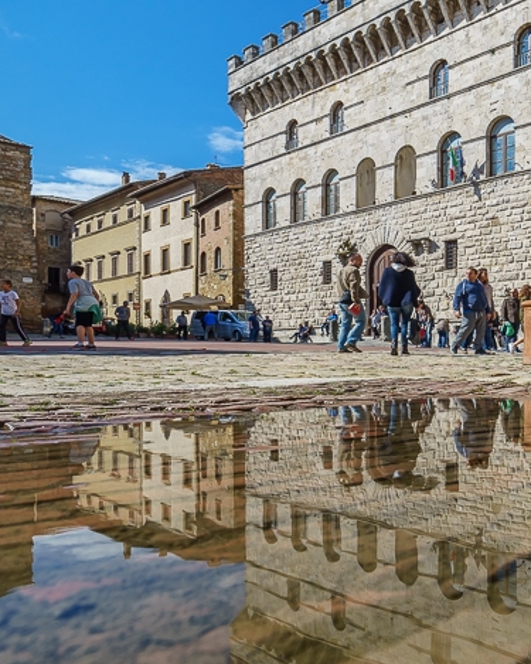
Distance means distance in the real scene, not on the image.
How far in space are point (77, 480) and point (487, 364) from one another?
6.15 meters

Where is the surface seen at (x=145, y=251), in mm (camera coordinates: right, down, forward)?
(-6962, -4790, 38448)

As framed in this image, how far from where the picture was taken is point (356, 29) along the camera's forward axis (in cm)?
2154

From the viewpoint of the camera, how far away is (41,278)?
1736 inches

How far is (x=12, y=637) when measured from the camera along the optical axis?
0.78m

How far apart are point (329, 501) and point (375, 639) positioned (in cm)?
63

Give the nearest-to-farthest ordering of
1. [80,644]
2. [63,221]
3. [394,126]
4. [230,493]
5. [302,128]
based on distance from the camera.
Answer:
[80,644] → [230,493] → [394,126] → [302,128] → [63,221]

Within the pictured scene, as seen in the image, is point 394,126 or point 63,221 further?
point 63,221

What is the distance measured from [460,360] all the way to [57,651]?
8.36 m

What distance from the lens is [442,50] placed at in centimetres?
1921

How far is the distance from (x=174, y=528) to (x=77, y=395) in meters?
2.65

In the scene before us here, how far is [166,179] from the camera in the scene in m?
36.9

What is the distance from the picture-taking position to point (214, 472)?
1689 mm

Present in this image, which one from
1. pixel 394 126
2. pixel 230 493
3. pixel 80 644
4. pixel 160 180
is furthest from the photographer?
pixel 160 180

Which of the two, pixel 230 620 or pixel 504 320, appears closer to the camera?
pixel 230 620

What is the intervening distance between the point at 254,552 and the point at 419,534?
1.01 ft

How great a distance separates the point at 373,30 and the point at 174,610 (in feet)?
76.1

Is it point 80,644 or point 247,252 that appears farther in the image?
point 247,252

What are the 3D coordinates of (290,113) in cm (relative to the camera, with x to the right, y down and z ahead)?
(118, -866, 2491)

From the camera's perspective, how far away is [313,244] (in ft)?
77.5

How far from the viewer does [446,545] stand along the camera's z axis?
1031mm

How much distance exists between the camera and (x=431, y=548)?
3.35 feet

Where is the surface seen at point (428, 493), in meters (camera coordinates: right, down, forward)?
(0.39, 0.38, 1.39)
